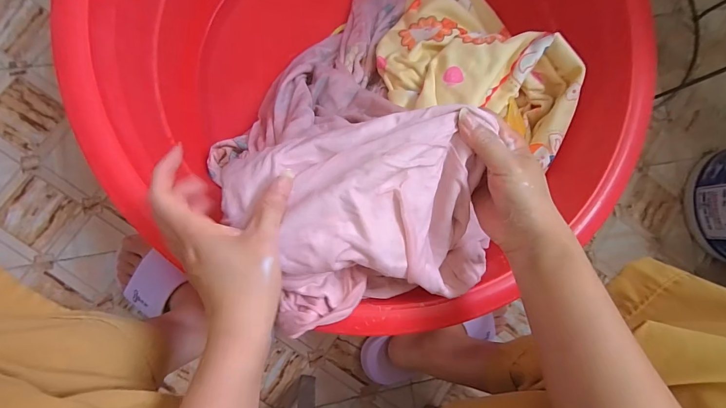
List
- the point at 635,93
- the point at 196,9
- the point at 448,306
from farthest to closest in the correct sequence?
the point at 196,9 > the point at 635,93 > the point at 448,306

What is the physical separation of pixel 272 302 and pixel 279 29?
20.72 inches

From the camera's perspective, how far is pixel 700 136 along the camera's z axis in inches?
27.01

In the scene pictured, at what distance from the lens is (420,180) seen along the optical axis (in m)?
0.293

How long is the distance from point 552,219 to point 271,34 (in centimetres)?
54.6

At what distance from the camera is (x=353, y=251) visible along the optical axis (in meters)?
0.289

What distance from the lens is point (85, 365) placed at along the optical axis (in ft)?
0.857

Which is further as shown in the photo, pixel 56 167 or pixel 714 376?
pixel 56 167

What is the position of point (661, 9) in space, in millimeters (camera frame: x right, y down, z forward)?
(583, -381, 686)

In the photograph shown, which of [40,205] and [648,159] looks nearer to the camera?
[40,205]

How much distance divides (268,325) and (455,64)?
0.407m

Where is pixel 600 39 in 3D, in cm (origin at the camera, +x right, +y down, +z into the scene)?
(32.3, -22.4, 47.8)

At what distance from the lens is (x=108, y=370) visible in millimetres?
277

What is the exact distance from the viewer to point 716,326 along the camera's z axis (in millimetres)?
323

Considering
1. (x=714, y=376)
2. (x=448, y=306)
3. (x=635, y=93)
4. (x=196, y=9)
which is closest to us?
(x=714, y=376)

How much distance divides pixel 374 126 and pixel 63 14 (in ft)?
1.091

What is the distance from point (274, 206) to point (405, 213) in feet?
0.350

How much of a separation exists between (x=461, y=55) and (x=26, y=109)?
2.126 ft

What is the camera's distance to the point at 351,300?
31.7 centimetres

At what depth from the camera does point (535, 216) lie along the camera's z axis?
27.1 centimetres

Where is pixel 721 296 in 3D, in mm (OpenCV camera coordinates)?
(342, 88, 334)

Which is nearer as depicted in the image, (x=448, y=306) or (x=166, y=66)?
(x=448, y=306)

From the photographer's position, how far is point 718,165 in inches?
24.98
